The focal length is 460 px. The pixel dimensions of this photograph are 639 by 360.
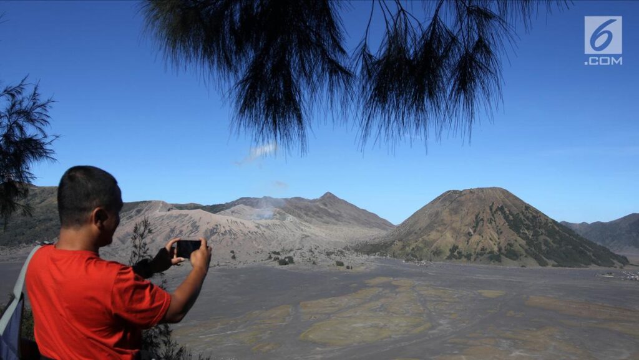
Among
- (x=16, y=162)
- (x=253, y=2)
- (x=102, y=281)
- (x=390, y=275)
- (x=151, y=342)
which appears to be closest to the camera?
(x=102, y=281)

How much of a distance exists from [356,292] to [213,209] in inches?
1946

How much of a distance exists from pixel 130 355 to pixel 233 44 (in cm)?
235

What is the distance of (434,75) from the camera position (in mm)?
3342

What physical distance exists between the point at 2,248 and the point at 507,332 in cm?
4264

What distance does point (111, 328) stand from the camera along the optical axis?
4.87ft

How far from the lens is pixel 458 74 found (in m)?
3.31

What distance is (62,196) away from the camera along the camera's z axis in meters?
1.59

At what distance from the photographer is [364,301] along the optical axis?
1912 cm

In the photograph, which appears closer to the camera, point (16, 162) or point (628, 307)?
point (16, 162)

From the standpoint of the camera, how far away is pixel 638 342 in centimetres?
1329

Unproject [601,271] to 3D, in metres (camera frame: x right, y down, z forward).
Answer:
(23.81, 7.71, 38.56)

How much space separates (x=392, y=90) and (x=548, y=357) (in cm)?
1092

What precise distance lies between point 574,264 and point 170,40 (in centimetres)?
4813

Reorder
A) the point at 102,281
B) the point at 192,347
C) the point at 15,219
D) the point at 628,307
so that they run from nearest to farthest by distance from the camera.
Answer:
the point at 102,281, the point at 192,347, the point at 628,307, the point at 15,219

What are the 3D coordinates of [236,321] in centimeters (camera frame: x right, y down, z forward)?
(-284, 486, 1573)

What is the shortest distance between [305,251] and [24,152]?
115 feet

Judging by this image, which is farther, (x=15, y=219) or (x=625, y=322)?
(x=15, y=219)

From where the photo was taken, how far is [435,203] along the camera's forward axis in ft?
204

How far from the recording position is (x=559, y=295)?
21.9 metres

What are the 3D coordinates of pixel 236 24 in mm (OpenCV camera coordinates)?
(-587, -1105, 3246)

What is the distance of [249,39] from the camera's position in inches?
127

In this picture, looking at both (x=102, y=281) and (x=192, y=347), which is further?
(x=192, y=347)
